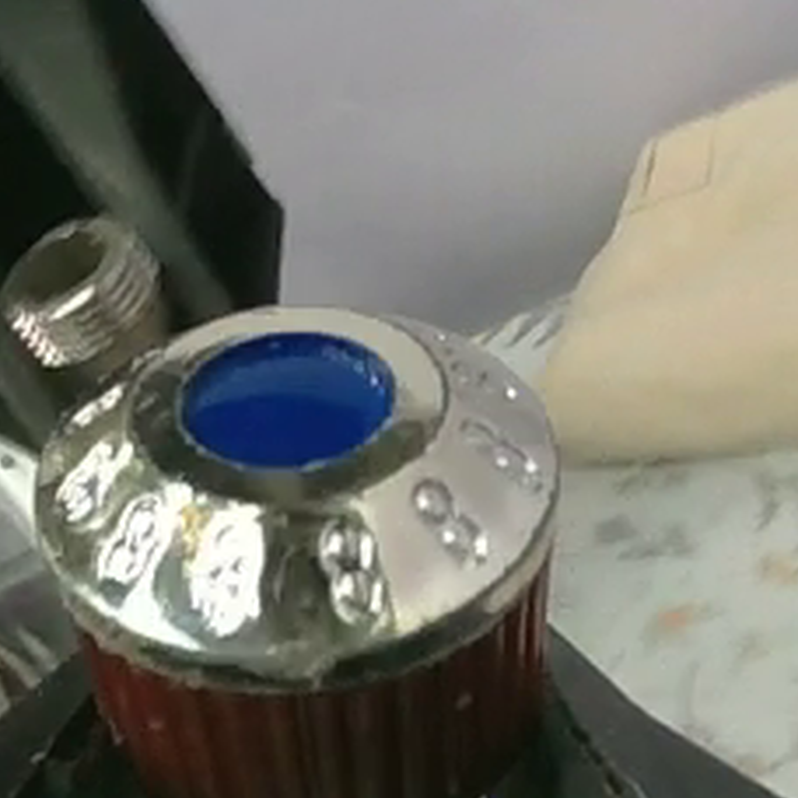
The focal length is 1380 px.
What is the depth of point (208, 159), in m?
0.232
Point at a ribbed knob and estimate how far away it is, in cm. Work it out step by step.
Location: (295, 523)
Opposite edges: (61, 588), (544, 588)
Size in the image = 544 - 61 = 483 px
Physical size: about 3.5 cm
Distance = focal length * physical size / size in the image = 1380 * 3.5 / 483 = 10.0 cm
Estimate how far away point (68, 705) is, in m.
0.110
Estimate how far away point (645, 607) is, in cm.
55.0
